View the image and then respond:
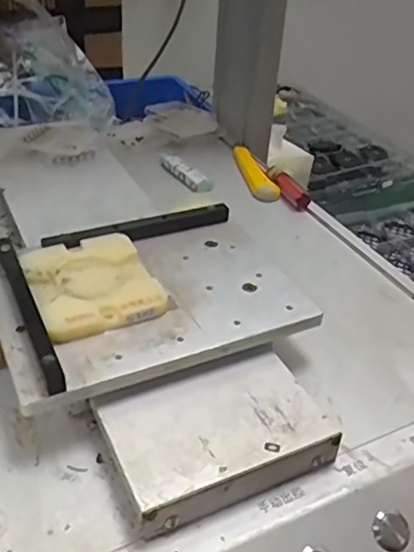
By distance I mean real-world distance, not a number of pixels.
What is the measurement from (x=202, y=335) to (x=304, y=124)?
2.615 feet

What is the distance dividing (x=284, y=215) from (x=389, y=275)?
4.64 inches

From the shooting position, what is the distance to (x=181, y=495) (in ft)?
0.955

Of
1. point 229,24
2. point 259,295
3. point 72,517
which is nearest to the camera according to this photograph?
point 72,517

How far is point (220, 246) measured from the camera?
444 mm

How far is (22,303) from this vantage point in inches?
14.31

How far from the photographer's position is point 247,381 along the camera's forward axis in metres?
0.357

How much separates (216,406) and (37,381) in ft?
0.333

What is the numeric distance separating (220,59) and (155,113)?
0.099 metres

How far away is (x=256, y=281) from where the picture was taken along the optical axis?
0.412 meters

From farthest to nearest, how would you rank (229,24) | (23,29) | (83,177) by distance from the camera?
(23,29) > (229,24) > (83,177)

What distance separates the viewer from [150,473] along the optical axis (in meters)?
0.300

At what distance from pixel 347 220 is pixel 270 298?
44.3cm

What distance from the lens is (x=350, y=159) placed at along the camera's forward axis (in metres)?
0.936

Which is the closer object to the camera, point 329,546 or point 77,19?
point 329,546

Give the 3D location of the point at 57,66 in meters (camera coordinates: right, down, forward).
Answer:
(-0.237, -0.333, 0.927)

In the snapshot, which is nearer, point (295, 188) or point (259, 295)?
point (259, 295)

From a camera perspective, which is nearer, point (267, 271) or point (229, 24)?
point (267, 271)

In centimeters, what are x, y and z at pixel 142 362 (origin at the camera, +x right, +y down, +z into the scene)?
(-3.7, 5.0, 34.0)

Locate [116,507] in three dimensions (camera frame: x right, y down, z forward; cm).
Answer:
(-4.7, 12.2, 30.9)

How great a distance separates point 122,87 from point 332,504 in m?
0.785

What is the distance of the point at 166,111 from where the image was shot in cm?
71.7

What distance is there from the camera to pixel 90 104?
895 millimetres
